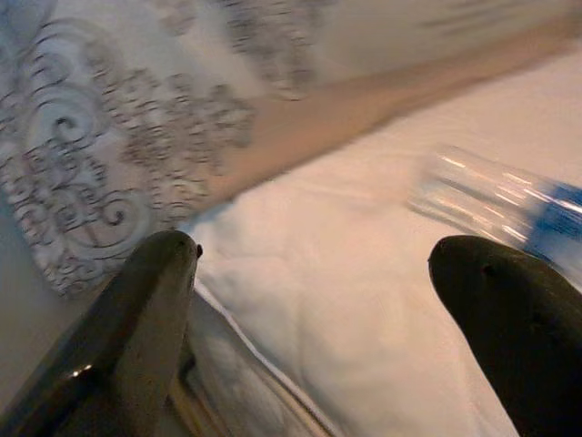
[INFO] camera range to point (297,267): 13.2 in
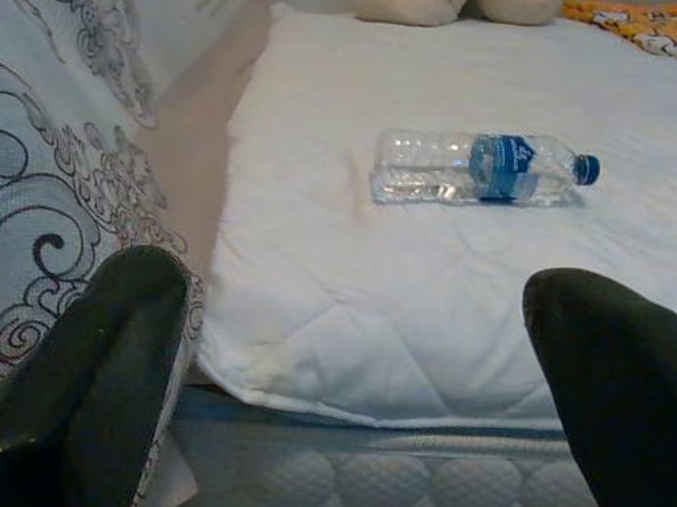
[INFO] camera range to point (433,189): 20.8 in
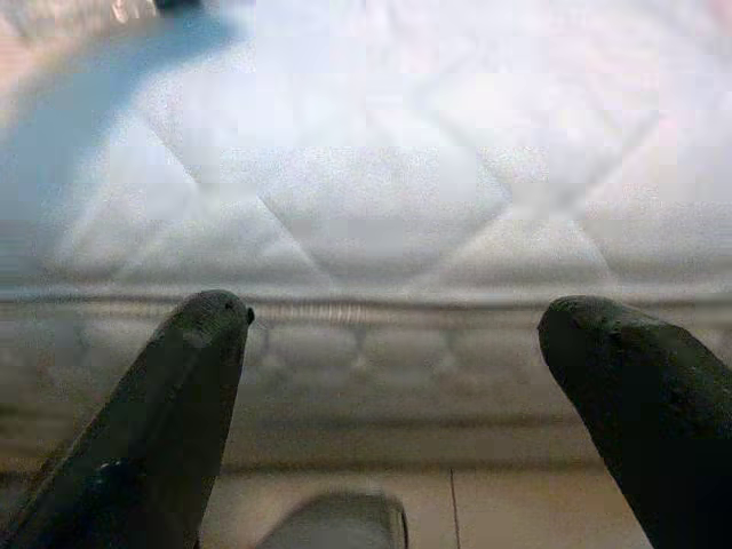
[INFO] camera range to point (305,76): 11.7 in
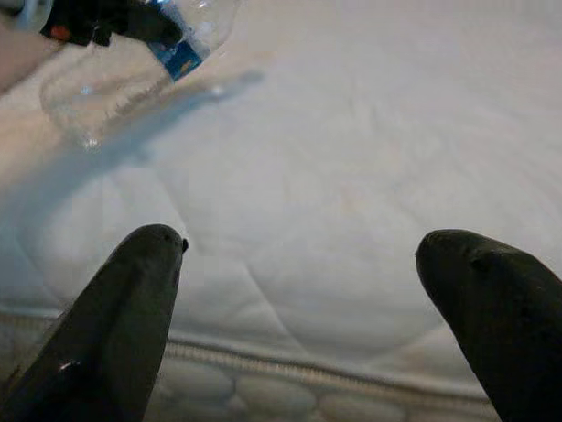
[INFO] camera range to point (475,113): 12.5 in
